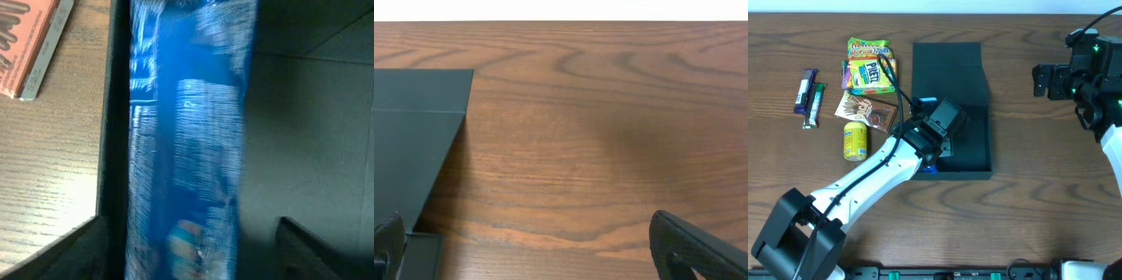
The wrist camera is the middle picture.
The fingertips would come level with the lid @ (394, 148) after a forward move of 21.1 centimeters.
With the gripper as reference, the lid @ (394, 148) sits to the left.
